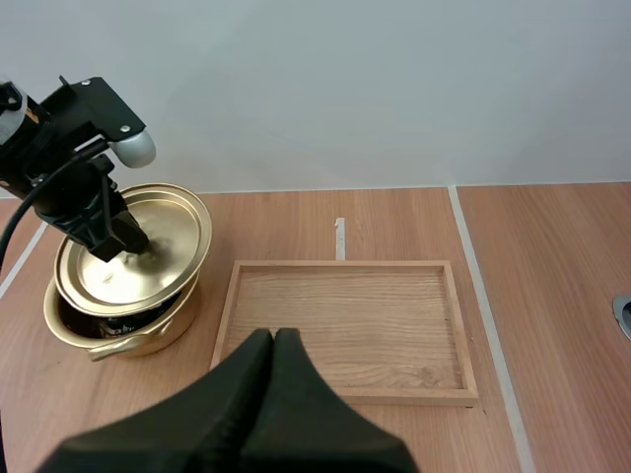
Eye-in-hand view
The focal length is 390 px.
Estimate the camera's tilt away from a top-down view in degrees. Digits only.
40
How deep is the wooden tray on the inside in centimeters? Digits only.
1.6
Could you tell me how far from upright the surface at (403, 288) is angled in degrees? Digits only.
90
